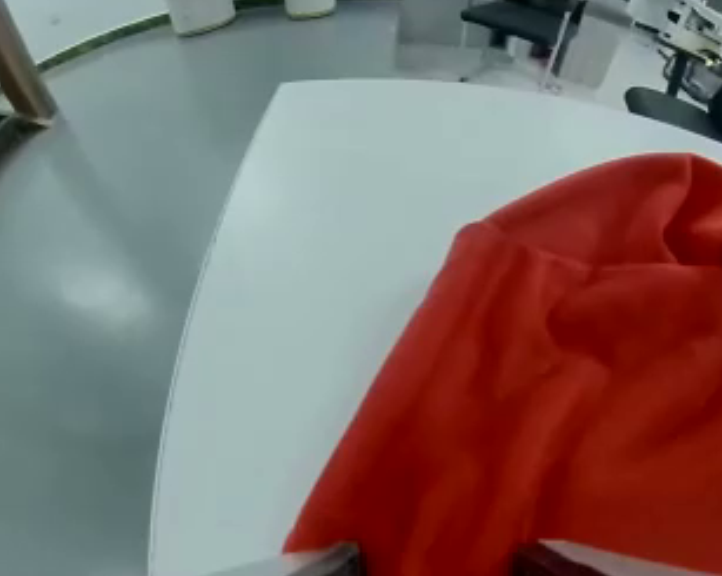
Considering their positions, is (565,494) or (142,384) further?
(142,384)

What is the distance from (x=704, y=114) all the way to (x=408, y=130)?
1.567 metres

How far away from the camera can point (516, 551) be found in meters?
0.070

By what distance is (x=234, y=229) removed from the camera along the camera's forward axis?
18.2 cm

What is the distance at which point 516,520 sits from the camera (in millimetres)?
79

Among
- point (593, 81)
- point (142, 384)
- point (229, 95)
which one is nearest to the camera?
point (142, 384)

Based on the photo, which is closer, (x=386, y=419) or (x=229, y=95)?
(x=386, y=419)

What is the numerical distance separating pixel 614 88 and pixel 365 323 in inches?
108.37

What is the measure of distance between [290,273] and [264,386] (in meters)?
0.053

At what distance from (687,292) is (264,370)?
0.546 ft

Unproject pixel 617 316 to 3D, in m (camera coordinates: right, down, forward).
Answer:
(0.088, 0.006, 0.104)

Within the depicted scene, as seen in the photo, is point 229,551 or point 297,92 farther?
point 297,92

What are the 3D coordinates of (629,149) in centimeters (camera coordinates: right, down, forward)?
(19.4, -11.8, 22.4)

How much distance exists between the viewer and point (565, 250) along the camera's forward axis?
0.117 m

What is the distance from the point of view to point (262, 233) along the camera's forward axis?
0.586 ft

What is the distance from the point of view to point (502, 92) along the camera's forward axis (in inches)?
10.43

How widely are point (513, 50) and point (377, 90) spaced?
250.1 centimetres

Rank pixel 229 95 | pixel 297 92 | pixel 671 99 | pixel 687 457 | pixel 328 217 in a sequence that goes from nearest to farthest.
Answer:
pixel 687 457 < pixel 328 217 < pixel 297 92 < pixel 671 99 < pixel 229 95

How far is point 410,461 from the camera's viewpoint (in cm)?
9.4

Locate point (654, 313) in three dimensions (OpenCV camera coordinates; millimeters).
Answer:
(105, 4, 102)

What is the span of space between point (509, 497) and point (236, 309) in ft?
0.420

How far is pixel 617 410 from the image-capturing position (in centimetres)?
9.2

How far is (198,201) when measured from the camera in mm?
1108
